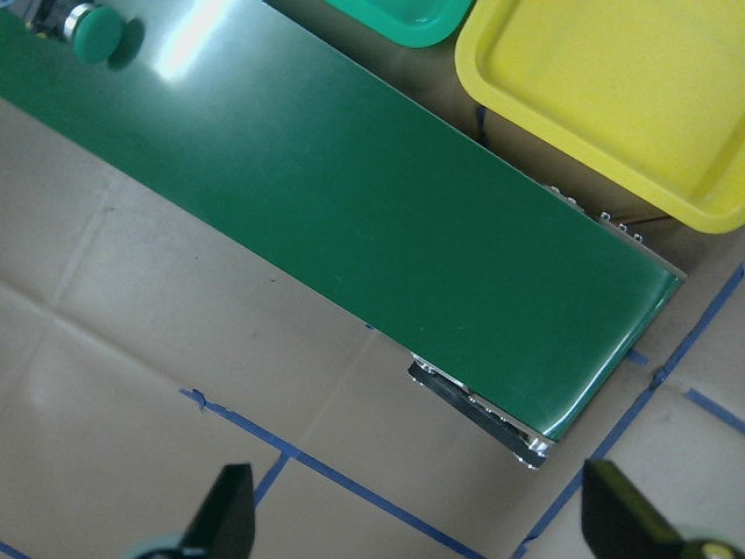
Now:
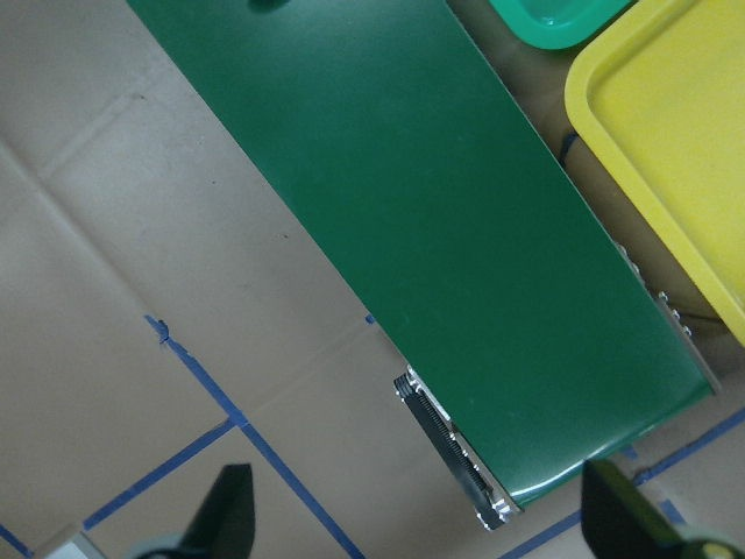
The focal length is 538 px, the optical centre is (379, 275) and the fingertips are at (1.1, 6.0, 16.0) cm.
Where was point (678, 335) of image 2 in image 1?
[630, 244]
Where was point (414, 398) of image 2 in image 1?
[431, 379]
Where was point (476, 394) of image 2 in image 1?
[478, 356]
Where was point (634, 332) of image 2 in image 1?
[591, 255]
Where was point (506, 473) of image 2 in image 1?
[530, 415]
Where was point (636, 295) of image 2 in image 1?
[578, 224]
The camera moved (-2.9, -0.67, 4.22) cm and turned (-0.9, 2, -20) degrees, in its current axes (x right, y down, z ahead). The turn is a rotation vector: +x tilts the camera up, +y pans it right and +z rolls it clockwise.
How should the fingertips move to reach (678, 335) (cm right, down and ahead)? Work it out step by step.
Same point in image 1: (630, 244)
Lens distortion: small
Without the rotation = (630, 244) rotated by (0.9, -2, 20) degrees = (605, 319)
Disparity in x = 605 - 678 = -73 px
Pixels from centre = 605 - 379 = 226 px
Depth = (focal length × move right - pixels from centre × move ahead) / disparity = (538 × (-2.9) - 226 × 4.22) / (-73) = (-1560.2 - 953.72) / (-73) = -2513.92 / (-73) = 34.4 cm
Right of the camera = (x - centre x) × depth / focal length = (678 - 379) × 34.4 / 538 = 19.1 cm
Down from the camera = (y - centre y) × depth / focal length = (335 - 275) × 34.4 / 538 = 3.8 cm
From the fingertips = (right, down, depth) - fingertips = (19.1, 3.8, 34.4) - (1.1, 6.0, 16.0) = (18.0, -2.2, 18.4) cm
Would closing now pinch that exact spot? no
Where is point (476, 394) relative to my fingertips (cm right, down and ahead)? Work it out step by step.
Same point in image 1: (478, 356)
Lens distortion: small
Without the rotation = (478, 356) rotated by (0.9, -2, 20) degrees = (427, 373)
Disparity in x = 427 - 476 = -49 px
Pixels from centre = 427 - 379 = 48 px
Depth = (focal length × move right - pixels from centre × move ahead) / disparity = (538 × (-2.9) - 48 × 4.22) / (-49) = (-1560.2 - 202.56) / (-49) = -1762.76 / (-49) = 36.0 cm
Right of the camera = (x - centre x) × depth / focal length = (476 - 379) × 36.0 / 538 = 6.5 cm
Down from the camera = (y - centre y) × depth / focal length = (394 - 275) × 36.0 / 538 = 8.0 cm
From the fingertips = (right, down, depth) - fingertips = (6.5, 8.0, 36.0) - (1.1, 6.0, 16.0) = (5.4, 2.0, 20.0) cm
Would closing now pinch that exact spot? no
